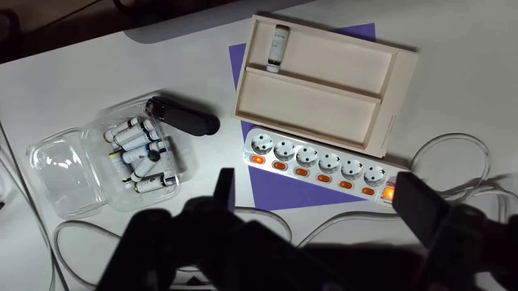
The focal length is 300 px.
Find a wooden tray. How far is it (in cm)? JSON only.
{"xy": [330, 101], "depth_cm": 54.4}
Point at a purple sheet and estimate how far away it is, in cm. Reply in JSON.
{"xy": [281, 192], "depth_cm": 59.7}
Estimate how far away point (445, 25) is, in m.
0.507
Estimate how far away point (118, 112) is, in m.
0.582
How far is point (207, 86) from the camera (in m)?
0.560
